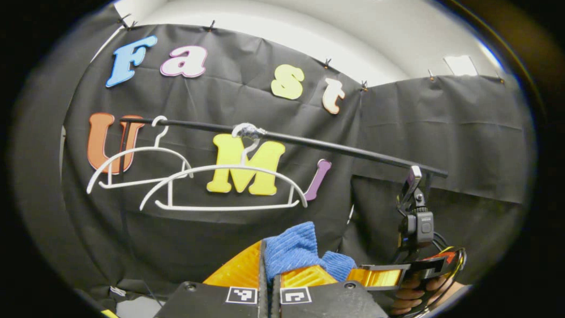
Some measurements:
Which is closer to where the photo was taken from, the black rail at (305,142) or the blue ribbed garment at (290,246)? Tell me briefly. Going with the blue ribbed garment.
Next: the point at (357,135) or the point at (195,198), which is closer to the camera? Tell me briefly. The point at (195,198), I think.
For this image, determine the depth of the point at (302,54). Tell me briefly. 88.8 centimetres.
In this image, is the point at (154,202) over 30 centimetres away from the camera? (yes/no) yes
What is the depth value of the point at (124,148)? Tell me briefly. It's roughly 36.9 centimetres from the lens.
